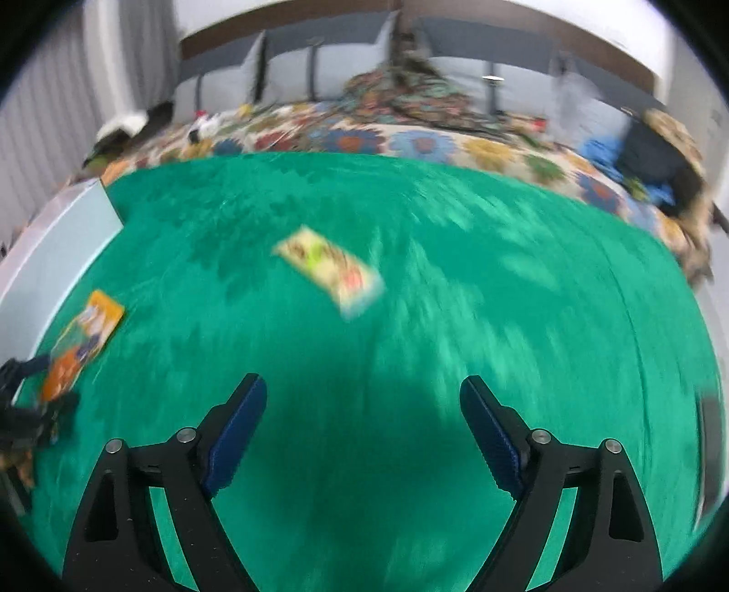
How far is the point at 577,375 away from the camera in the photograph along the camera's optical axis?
165mm

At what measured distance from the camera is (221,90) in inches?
36.45

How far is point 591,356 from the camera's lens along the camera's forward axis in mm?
173

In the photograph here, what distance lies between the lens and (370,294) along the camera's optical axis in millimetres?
219

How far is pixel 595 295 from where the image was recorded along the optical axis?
211mm

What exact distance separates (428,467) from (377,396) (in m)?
0.055

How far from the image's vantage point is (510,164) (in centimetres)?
56.0

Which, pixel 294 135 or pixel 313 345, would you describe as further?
pixel 294 135

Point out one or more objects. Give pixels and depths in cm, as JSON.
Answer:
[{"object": "flowered bedspread", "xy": [410, 141], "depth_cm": 61.4}]

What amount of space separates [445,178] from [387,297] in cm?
22.2

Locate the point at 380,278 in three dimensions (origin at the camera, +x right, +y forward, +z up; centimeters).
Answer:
(1.6, 22.8, 1.8)

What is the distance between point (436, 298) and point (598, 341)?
6.26 inches

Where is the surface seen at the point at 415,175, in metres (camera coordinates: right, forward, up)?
(0.073, 0.342, 0.168)

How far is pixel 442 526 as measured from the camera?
0.116 meters

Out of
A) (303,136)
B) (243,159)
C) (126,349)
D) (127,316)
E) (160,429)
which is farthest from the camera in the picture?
(303,136)

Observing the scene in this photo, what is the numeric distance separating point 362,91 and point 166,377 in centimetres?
98.8

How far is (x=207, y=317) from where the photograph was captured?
8.31 inches

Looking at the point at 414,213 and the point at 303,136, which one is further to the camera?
the point at 303,136
